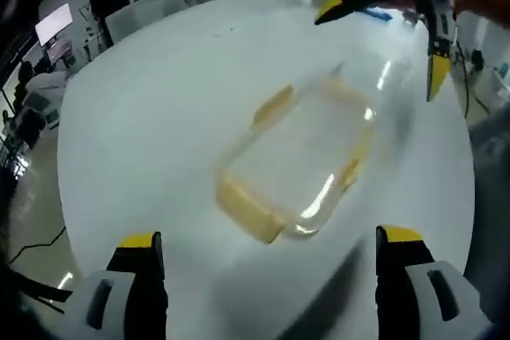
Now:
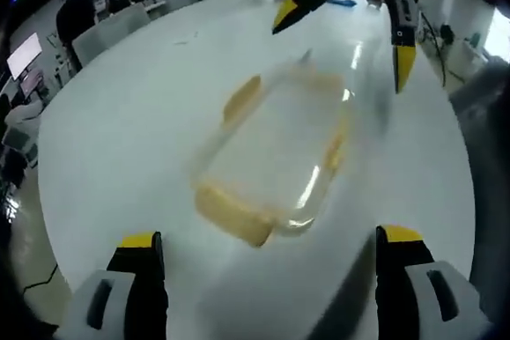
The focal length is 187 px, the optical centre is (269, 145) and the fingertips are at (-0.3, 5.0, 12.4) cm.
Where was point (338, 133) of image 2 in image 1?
[356, 150]
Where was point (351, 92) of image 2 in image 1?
[373, 112]
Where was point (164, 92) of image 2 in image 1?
[196, 84]
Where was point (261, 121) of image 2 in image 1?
[287, 128]
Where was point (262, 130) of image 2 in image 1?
[287, 138]
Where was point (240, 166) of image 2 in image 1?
[262, 169]
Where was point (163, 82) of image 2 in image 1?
[196, 74]
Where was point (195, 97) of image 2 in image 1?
[227, 95]
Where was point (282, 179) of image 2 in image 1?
[297, 186]
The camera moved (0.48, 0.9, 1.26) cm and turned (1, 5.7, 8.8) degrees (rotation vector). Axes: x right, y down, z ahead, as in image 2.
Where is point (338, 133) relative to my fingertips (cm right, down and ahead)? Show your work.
In image 1: (356, 150)
Lens distortion: small
Corrected for the turn = (356, 150) rotated by (-1, -5.7, -8.8) degrees = (334, 142)
Shift in y = 142 - 133 = 9 px, too small to triangulate
Depth: about 17.5 cm
Right of the camera: about 6.8 cm
Down from the camera: about -1.2 cm
Offset = (right, down, depth) - fingertips = (6.8, -1.2, 17.5) - (-0.3, 5.0, 12.4) = (7.1, -6.2, 5.1) cm
Between the fingers? no
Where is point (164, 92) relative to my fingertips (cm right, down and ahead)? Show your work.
In image 1: (196, 84)
Lens distortion: too large to triangulate
Depth: about 23.1 cm
Right of the camera: about -15.1 cm
Down from the camera: about -7.7 cm
Offset = (right, down, depth) - fingertips = (-15.1, -7.7, 23.1) - (-0.3, 5.0, 12.4) = (-14.8, -12.7, 10.7) cm
Between the fingers? no
